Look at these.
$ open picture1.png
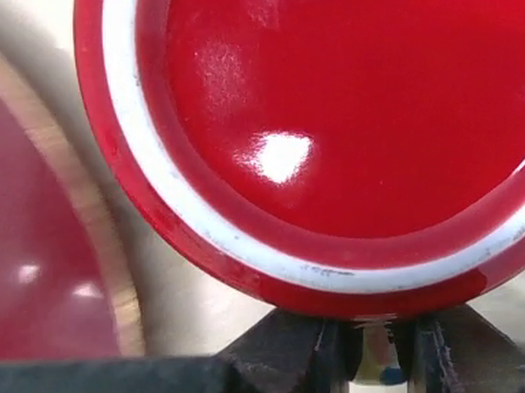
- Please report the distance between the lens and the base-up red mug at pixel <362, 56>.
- That's 3.5 inches.
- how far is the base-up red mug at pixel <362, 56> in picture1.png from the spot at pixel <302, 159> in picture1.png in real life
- It's about 0.7 inches.
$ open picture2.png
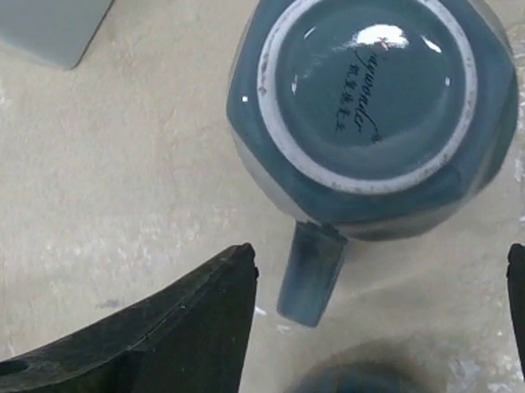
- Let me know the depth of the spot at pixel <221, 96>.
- The camera is 9.7 inches from the spot at pixel <221, 96>.
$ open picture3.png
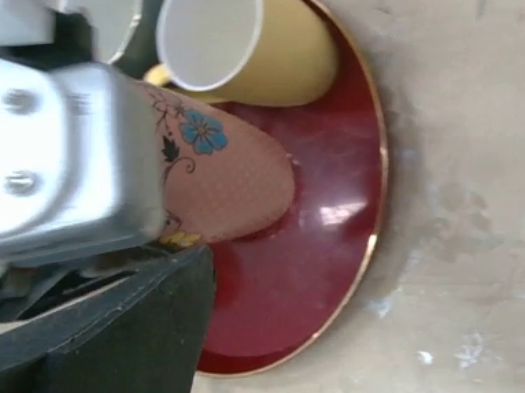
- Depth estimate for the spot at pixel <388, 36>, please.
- The spot at pixel <388, 36> sits about 15.7 inches away.
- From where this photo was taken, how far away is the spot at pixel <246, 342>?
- 18.3 inches.
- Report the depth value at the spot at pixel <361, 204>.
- Estimated at 15.9 inches.
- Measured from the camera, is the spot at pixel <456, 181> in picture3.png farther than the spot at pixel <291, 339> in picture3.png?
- no
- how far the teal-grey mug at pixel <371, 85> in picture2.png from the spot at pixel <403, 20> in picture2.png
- roughly 0.6 inches
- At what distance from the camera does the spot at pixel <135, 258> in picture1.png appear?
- Its depth is about 9.6 inches.
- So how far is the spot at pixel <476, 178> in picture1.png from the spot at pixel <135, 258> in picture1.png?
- Best guess: 7.0 inches.
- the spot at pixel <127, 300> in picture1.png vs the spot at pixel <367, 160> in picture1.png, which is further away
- Probably the spot at pixel <127, 300> in picture1.png.
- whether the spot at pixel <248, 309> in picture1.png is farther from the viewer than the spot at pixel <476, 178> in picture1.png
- yes
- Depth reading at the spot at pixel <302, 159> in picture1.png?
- Its depth is about 3.6 inches.
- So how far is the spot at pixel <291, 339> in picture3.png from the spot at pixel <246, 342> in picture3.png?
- Approximately 1.7 inches.
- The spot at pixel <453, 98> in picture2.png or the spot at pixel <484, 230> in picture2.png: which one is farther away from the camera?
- That would be the spot at pixel <484, 230> in picture2.png.
